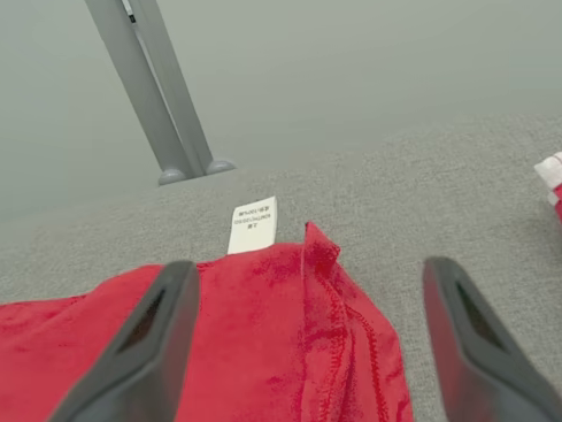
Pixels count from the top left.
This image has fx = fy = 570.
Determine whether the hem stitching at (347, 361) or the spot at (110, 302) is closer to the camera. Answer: hem stitching at (347, 361)
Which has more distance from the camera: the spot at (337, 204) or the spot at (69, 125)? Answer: spot at (69, 125)
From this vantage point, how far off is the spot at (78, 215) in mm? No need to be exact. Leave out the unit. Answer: 461
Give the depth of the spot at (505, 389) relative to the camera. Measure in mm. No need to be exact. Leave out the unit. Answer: 77
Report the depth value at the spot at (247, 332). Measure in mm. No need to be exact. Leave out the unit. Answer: 260
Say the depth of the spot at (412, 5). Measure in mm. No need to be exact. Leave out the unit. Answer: 660
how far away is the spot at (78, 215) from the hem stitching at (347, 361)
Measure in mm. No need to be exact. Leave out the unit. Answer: 307
